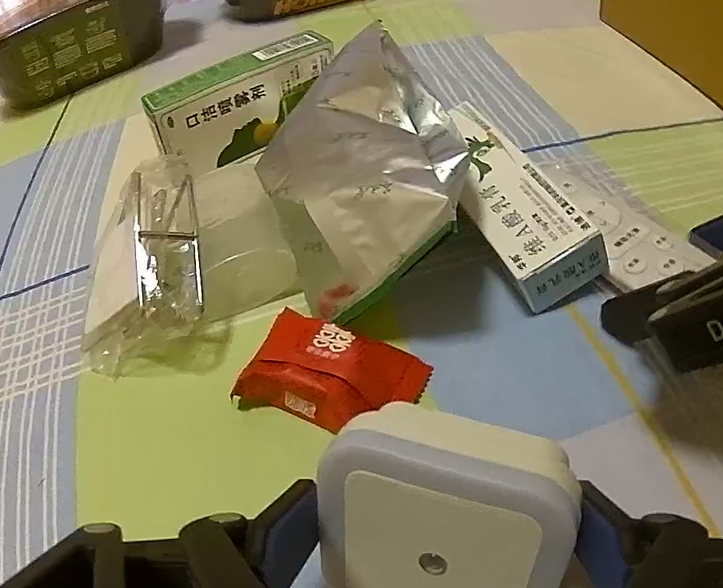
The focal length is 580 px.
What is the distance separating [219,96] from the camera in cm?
31.1

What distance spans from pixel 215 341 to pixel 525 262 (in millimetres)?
135

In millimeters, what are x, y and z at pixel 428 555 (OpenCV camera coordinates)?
(14, 61, 124)

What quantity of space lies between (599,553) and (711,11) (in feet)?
1.253

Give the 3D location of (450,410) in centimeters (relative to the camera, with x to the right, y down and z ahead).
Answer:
(3.2, 4.3, 20.9)

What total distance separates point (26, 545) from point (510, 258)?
228mm

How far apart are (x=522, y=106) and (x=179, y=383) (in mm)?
270

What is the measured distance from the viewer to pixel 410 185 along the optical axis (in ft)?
0.689

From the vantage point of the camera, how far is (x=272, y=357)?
0.215 metres

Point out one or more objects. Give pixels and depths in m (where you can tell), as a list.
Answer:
- silver foil pouch (359, 165): 0.223 m
- checked tablecloth (616, 82): 0.377 m
- crumpled clear wrapper (163, 259)
- red candy packet (326, 368): 0.206 m
- white plug-in night light (438, 556): 0.124 m
- green-and-white box (225, 103): 0.316 m

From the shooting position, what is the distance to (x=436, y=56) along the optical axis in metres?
0.421

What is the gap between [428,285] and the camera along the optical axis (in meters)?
0.254

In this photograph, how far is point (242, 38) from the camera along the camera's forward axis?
496mm

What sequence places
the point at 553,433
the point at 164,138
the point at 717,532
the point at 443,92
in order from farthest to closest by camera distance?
the point at 443,92
the point at 164,138
the point at 553,433
the point at 717,532

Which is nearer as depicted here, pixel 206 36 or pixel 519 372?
pixel 519 372

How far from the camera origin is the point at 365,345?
21.8 cm

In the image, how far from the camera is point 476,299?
245 millimetres

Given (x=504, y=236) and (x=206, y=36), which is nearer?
(x=504, y=236)
